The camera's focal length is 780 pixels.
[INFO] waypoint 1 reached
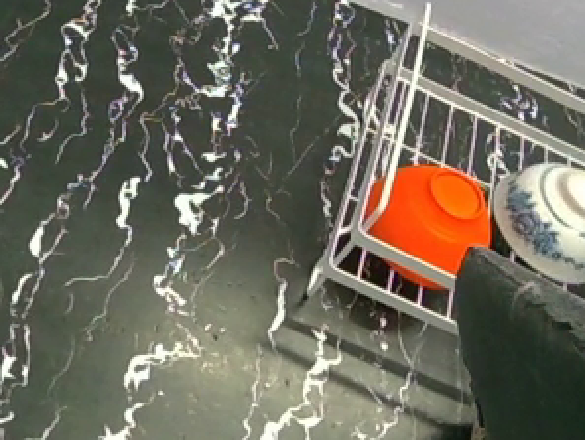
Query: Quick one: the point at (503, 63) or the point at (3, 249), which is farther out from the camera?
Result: The point at (503, 63)
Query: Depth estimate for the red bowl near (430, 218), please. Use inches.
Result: About 24.0 inches
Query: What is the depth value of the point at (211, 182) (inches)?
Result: About 26.4 inches
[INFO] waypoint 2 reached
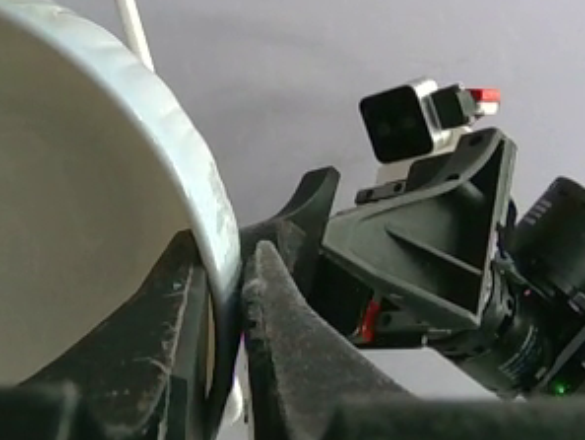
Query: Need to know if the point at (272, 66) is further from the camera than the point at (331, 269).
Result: Yes
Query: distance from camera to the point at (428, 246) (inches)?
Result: About 13.1 inches
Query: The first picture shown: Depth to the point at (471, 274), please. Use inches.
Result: About 5.6 inches
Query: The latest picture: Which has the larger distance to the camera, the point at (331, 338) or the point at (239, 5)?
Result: The point at (239, 5)
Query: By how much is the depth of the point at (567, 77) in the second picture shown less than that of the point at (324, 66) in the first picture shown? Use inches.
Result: 8.2 inches
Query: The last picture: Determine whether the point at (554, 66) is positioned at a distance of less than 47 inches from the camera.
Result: Yes
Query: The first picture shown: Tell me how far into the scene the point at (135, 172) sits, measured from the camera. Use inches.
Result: About 25.4 inches
